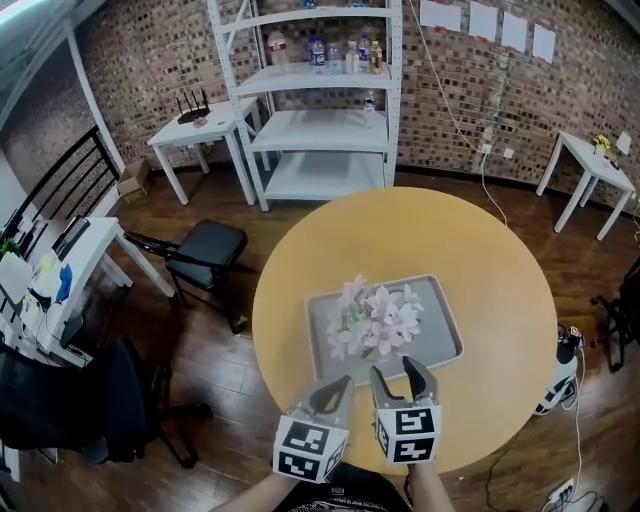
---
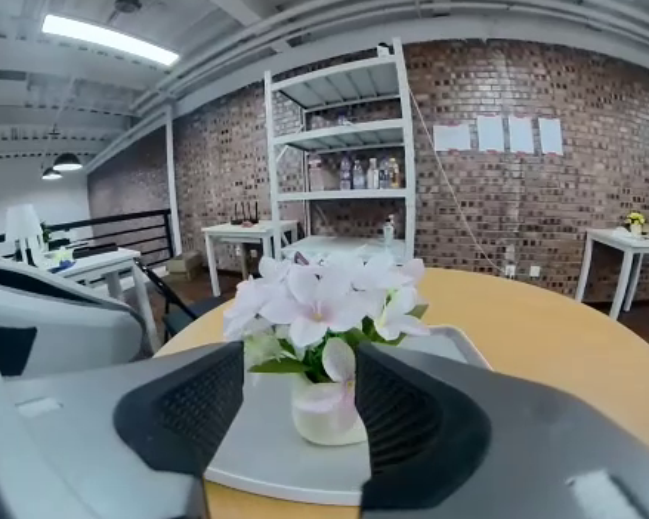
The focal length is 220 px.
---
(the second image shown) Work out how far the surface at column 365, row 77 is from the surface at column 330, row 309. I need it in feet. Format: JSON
{"result_ft": 5.7}
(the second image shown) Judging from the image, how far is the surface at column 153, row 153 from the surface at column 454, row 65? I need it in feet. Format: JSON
{"result_ft": 13.7}
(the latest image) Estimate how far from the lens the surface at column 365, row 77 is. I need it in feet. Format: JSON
{"result_ft": 4.2}
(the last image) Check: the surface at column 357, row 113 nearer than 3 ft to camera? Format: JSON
{"result": false}
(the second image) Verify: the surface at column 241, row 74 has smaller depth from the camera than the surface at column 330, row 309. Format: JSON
{"result": false}
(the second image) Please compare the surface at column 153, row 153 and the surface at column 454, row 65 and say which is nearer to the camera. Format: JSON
{"result": "surface at column 454, row 65"}
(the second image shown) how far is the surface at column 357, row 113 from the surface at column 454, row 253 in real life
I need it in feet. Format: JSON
{"result_ft": 4.9}
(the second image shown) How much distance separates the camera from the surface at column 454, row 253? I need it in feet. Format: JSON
{"result_ft": 5.9}
